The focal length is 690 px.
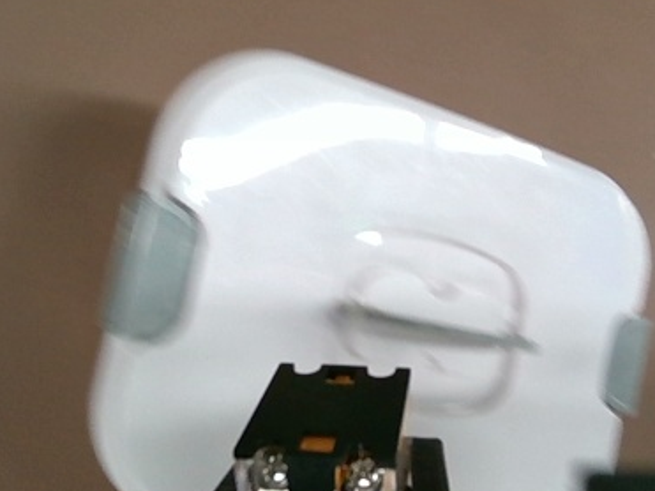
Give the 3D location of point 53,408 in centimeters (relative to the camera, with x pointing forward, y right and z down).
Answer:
(44.8, -17.3, 10.4)

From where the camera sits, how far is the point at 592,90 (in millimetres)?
619

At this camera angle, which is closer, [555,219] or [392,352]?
[392,352]

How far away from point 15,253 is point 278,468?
1.191 feet

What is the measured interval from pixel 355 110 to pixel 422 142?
0.043 meters

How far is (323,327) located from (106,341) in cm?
10.4

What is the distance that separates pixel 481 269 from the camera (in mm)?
390

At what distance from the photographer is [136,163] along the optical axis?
1.516 feet

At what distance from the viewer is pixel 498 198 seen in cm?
39.3

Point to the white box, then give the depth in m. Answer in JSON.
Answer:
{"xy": [272, 191], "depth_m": 0.337}

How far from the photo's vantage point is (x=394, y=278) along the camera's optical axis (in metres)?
0.368

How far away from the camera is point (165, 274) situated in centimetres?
31.6

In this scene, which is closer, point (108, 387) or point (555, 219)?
point (108, 387)

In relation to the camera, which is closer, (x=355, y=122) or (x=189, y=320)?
(x=189, y=320)

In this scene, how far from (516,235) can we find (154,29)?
0.895 feet

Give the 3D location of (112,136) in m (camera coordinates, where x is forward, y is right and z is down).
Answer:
(0.455, -0.139, -0.070)

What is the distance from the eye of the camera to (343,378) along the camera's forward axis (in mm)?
145

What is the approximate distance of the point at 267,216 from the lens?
1.103 feet
